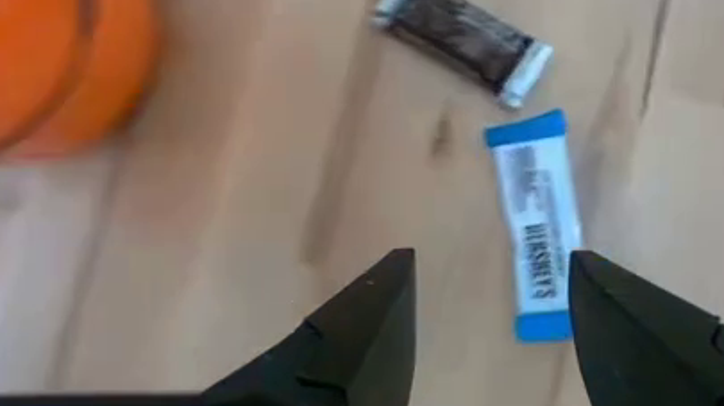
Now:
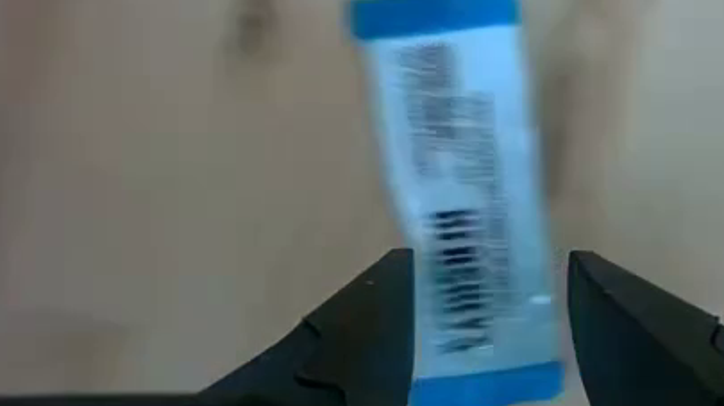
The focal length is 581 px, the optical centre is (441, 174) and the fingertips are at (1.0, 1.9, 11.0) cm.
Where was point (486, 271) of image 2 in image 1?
[551, 254]
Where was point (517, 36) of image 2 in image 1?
[565, 140]
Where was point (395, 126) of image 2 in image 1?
[506, 185]
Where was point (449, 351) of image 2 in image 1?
[536, 297]
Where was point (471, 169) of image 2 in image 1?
[542, 204]
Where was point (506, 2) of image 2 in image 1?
[559, 124]
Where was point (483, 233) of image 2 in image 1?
[548, 235]
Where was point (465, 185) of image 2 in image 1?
[540, 212]
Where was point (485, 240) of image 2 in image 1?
[549, 238]
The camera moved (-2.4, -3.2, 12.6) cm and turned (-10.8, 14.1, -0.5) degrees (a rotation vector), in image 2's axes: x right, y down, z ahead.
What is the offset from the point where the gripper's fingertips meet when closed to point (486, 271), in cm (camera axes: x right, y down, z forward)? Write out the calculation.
Same point in image 1: (551, 254)
Lens distortion: small
With the camera's turn undone = (551, 254) rotated by (10.8, -14.1, 0.5) degrees = (406, 143)
Parallax in y = 143 - 271 = -128 px
Pixels from centre = 143 - 174 = -31 px
Depth = (focal length * move down - pixels from centre * move ahead) / parallax = (581 * (-3.2) - (-31) * 12.6) / (-128) = (-1859.2 - (-390.6)) / (-128) = -1468.6 / (-128) = 11.5 cm
Right of the camera = (x - centre x) * depth / focal length = (486 - 441) * 11.5 / 581 = 0.9 cm
Down from the camera = (y - centre y) * depth / focal length = (271 - 174) * 11.5 / 581 = 1.9 cm
Offset = (right, down, depth) - fingertips = (0.9, 1.9, 11.5) - (1.0, 1.9, 11.0) = (-0.1, 0.0, 0.5) cm
Is that point where the fingertips would close? maybe
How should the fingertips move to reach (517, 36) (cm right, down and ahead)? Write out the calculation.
Same point in image 1: (565, 140)
Lens distortion: small
With the camera's turn undone = (565, 140) rotated by (10.8, -14.1, 0.5) degrees = (422, 29)
Parallax in x = 422 - 517 = -95 px
Pixels from centre = 422 - 441 = -19 px
Depth = (focal length * move right - pixels from centre * move ahead) / parallax = (581 * (-2.4) - (-19) * 12.6) / (-95) = (-1394.4 - (-239.4)) / (-95) = -1155 / (-95) = 12.2 cm
Right of the camera = (x - centre x) * depth / focal length = (517 - 441) * 12.2 / 581 = 1.6 cm
Down from the camera = (y - centre y) * depth / focal length = (36 - 174) * 12.2 / 581 = -2.9 cm
Offset = (right, down, depth) - fingertips = (1.6, -2.9, 12.2) - (1.0, 1.9, 11.0) = (0.6, -4.8, 1.2) cm
Is that point where the fingertips would close? no
